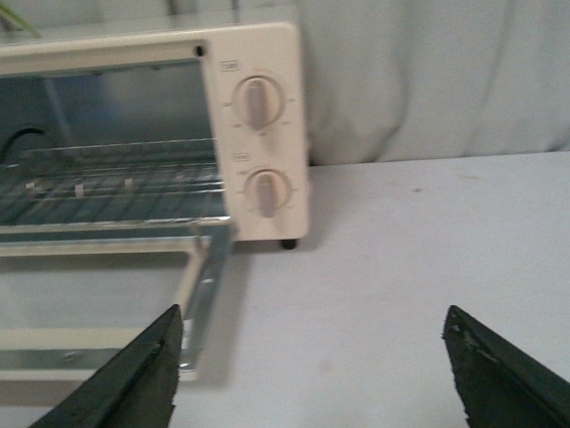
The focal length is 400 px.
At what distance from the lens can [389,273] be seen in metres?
0.357

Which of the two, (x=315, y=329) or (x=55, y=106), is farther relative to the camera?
(x=55, y=106)

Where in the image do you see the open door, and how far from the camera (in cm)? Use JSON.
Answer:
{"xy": [81, 302], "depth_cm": 34.1}

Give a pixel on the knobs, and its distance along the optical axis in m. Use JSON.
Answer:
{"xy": [264, 190], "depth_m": 0.321}

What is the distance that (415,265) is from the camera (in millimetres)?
365

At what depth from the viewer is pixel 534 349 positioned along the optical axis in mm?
279

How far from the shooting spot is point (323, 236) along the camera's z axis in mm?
411

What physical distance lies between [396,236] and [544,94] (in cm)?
27.7

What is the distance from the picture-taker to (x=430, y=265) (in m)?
0.365

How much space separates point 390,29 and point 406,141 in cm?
14.3

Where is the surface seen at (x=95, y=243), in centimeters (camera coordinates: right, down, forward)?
(-17.2, 2.7, 35.6)

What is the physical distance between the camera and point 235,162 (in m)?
0.321

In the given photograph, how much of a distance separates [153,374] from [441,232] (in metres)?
0.379

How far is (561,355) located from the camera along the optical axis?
0.275 metres

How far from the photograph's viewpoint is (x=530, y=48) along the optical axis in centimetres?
46.3

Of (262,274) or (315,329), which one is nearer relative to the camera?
(315,329)

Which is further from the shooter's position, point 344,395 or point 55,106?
point 55,106

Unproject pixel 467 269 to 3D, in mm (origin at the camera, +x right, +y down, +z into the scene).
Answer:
(161, 49, 357)

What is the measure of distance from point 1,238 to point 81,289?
3.78 inches
